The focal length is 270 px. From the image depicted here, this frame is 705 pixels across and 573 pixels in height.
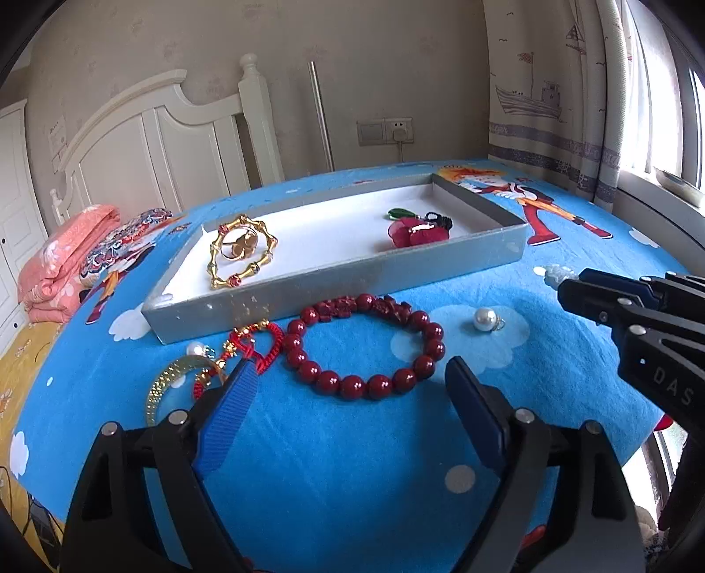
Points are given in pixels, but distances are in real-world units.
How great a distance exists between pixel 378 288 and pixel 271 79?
0.881m

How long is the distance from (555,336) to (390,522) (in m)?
0.133

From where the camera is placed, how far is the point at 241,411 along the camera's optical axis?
0.096 meters

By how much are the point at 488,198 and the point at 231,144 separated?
2.668 ft

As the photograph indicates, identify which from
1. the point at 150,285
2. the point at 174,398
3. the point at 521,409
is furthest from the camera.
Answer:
the point at 150,285

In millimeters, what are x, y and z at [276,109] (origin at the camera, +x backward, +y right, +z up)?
(-724, -246, 591)

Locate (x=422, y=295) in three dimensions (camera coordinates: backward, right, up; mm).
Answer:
(-177, 47, -4)

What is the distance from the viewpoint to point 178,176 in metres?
0.809

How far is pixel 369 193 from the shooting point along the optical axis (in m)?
0.310

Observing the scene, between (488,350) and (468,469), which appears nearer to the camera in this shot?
(468,469)

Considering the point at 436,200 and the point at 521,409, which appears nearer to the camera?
the point at 521,409

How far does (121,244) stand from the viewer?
20.99 inches

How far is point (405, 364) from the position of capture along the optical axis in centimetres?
13.5

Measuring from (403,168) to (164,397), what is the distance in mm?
530

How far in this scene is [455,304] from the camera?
16.6 cm

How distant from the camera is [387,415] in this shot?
0.370 ft

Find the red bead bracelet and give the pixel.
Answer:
[366,348]

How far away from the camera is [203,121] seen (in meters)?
0.693
